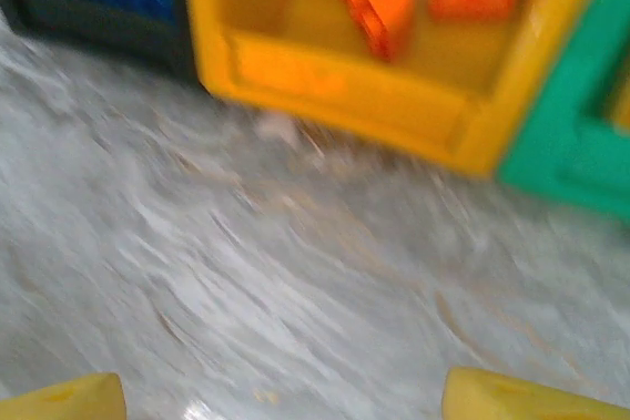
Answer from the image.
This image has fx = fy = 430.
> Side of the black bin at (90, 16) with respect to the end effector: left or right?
left
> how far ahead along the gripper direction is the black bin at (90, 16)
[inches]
5.8 in
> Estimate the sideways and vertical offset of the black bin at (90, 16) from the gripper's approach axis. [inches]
left: 3.4 in / up: 3.0 in
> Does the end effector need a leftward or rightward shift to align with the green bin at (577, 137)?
right
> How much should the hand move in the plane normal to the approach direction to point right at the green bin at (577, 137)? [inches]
right: 3.5 in / up: 1.6 in
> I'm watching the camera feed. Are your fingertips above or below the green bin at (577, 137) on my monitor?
below
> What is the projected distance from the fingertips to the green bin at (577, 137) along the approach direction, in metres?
0.057 m
